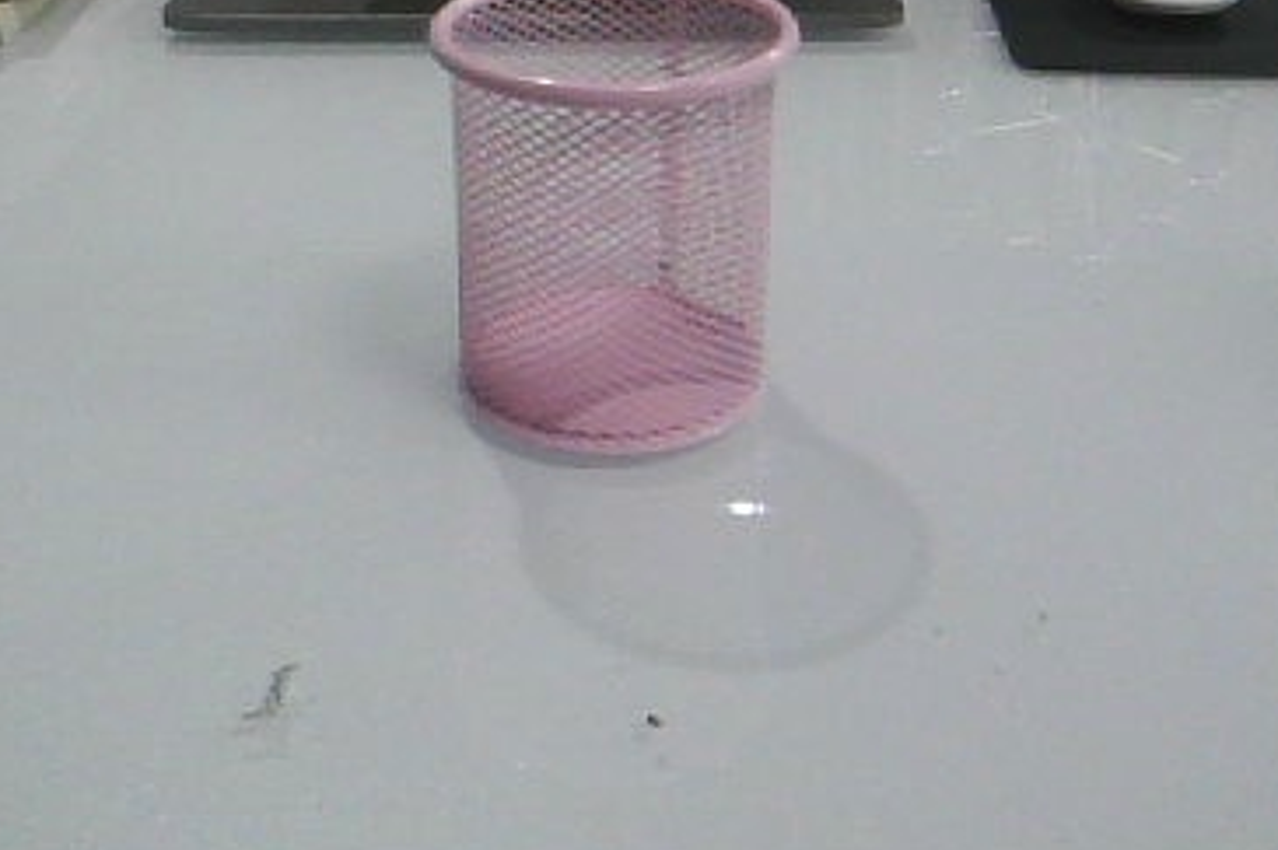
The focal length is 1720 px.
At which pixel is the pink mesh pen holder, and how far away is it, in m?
(617, 127), 0.385 m
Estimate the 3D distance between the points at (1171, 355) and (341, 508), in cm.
22.7
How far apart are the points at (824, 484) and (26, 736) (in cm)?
18.7
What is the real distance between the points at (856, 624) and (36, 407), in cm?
22.1
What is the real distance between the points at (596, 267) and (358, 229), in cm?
16.7
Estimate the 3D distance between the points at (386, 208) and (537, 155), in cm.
17.9
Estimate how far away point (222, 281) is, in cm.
51.4
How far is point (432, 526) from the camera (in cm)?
40.1
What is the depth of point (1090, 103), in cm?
63.9
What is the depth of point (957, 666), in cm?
35.6
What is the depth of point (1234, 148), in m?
0.605
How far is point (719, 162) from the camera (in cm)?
39.7
